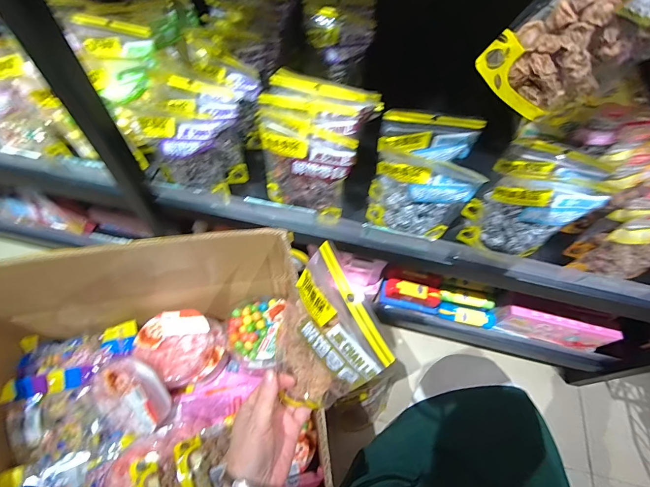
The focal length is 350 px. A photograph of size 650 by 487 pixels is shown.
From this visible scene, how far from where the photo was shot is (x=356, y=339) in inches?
10.89

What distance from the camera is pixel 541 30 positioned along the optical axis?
26.9 centimetres

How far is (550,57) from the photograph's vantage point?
276 millimetres

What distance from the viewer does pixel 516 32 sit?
0.920 feet

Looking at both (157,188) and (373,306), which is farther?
(373,306)

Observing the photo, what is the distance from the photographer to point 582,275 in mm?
477

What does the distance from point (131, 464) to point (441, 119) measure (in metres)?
0.698

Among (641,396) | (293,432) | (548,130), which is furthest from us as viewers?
(641,396)

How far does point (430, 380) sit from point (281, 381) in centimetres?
27.2

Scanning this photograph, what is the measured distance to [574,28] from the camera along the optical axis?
25.6 centimetres

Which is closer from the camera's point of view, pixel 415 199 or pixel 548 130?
pixel 415 199

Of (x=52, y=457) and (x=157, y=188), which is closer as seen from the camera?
(x=157, y=188)

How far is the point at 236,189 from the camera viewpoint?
0.531m

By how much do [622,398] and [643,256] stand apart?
589 mm

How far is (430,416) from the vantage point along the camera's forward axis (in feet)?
1.520

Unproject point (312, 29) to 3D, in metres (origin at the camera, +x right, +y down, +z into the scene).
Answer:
(-0.020, -0.341, 0.551)

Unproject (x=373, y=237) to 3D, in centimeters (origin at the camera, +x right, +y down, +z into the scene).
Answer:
(7.1, -0.9, 51.2)

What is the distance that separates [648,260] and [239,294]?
0.647 metres

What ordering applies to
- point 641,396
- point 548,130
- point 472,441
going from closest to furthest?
point 472,441
point 548,130
point 641,396

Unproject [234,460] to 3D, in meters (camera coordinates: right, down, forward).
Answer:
(-0.083, 0.199, 0.317)

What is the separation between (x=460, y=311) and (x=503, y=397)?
0.754 feet

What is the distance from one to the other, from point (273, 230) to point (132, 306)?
361 millimetres

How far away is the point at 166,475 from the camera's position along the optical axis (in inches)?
21.76
